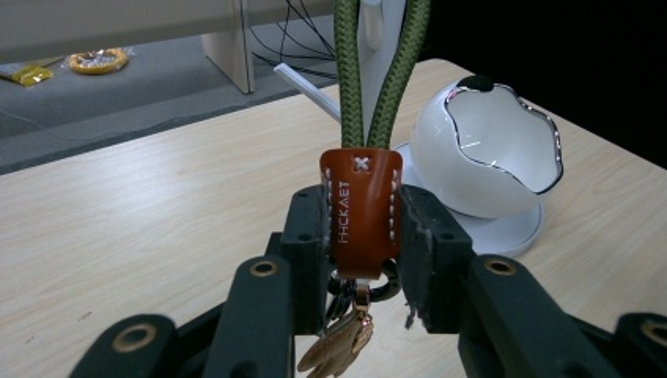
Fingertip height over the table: 16.5 centimeters
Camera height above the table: 24.8 centimeters
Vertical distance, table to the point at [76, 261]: 0.0 centimeters
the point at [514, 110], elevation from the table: 8.5 centimeters
